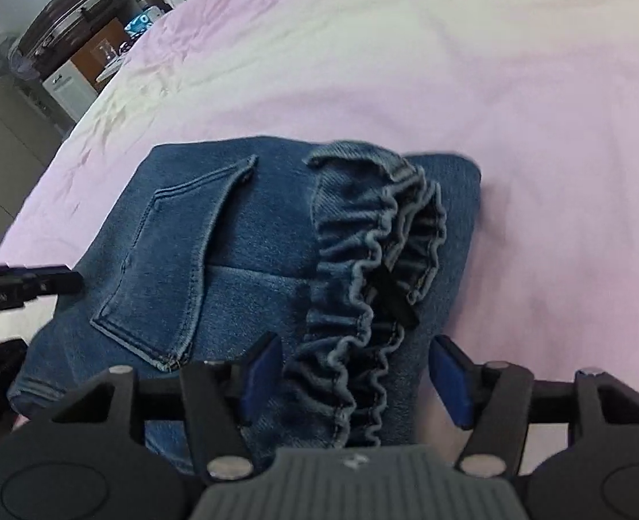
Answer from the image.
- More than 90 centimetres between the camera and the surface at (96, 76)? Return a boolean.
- true
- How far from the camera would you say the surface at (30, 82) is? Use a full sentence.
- The depth at the surface at (30, 82) is 194.6 centimetres.
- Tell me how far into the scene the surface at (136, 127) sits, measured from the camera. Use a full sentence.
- The distance between the lens and the surface at (136, 127) is 56.1 centimetres.
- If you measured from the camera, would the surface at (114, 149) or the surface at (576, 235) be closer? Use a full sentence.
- Comparing the surface at (114, 149) and the surface at (576, 235), the smaller distance from the camera belongs to the surface at (576, 235).
